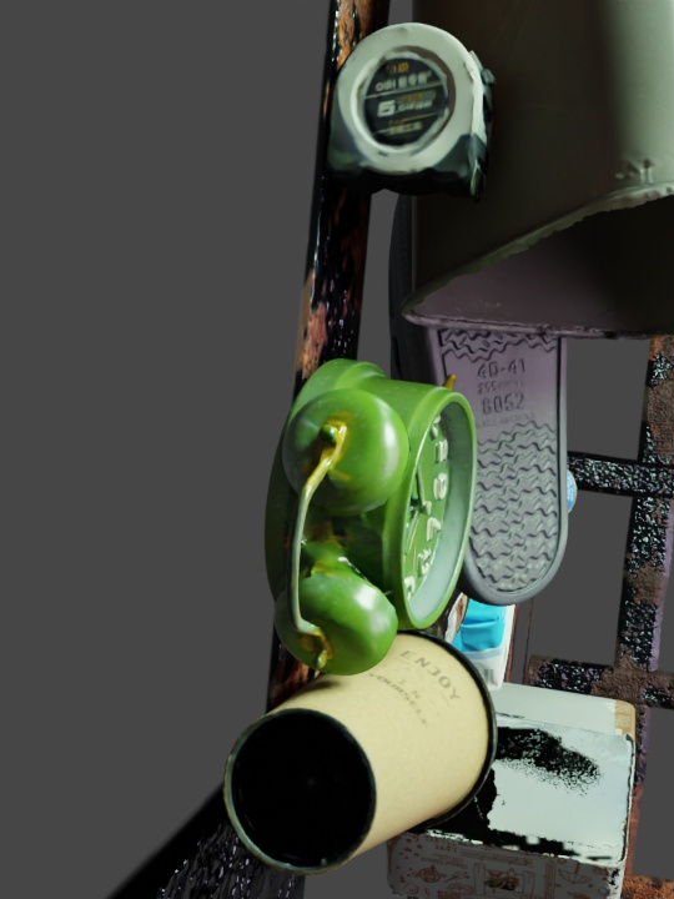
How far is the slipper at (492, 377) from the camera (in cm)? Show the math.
Opposite edges: (399, 199), (512, 605)
Real size parallel to the image plane: about 23.7 cm
Size in the image = sqrt((512 - 399)^2 + (605 - 199)^2) = 421 px
Focal length: about 1150 px
Depth = focal length * real size / size in the image = 1150 * 23.7 / 421 = 64.7 cm
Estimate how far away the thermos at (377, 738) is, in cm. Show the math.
Opposite edges: (235, 831), (489, 689)
Real size parallel to the image plane: about 12.3 cm
Size in the image = sqrt((489 - 235)^2 + (831 - 689)^2) = 291 px
Depth = focal length * real size / size in the image = 1150 * 12.3 / 291 = 48.6 cm
